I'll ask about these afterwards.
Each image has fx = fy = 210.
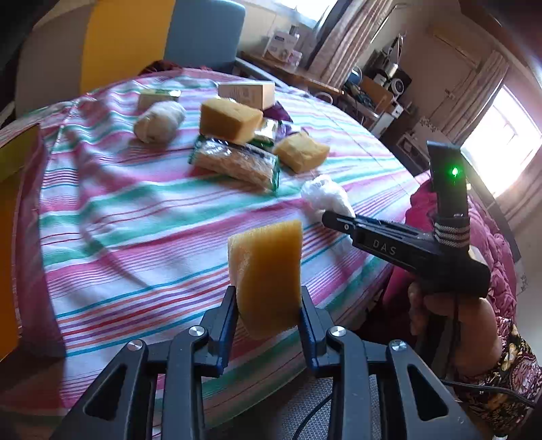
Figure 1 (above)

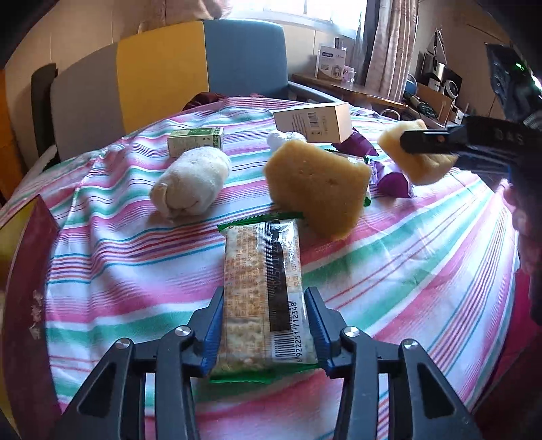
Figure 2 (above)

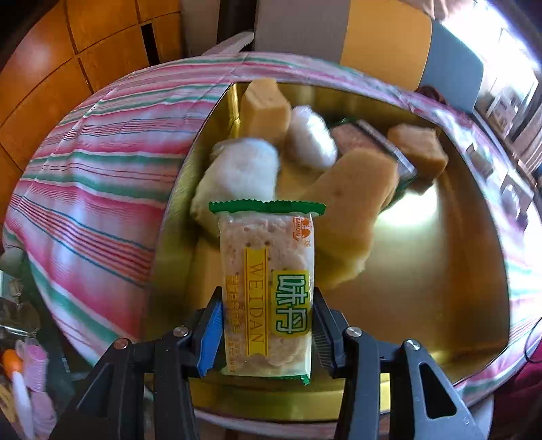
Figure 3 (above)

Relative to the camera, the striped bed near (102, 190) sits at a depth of 7.0 inches.
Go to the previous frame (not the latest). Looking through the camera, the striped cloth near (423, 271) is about 5.7 inches away.
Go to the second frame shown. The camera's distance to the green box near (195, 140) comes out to 9.1 inches.
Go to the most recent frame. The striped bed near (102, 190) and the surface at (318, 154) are 9.2 inches apart.
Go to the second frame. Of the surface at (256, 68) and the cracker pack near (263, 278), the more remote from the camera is the surface at (256, 68).
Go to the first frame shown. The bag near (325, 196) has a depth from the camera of 8.6 inches.
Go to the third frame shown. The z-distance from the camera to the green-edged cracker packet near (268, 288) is 3.8 inches.
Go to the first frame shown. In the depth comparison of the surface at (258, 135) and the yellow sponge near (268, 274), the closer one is the yellow sponge near (268, 274).
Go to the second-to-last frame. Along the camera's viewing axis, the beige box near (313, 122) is 9.2 inches out.
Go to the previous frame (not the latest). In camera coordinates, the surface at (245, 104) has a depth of 15.0 inches.
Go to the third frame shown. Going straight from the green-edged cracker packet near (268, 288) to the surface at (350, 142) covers 6.4 inches.
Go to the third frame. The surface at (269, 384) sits 4.4 inches from the camera.
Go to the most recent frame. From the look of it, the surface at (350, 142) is 7.0 inches from the camera.
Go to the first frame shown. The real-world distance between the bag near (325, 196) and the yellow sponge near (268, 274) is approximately 6.1 inches.
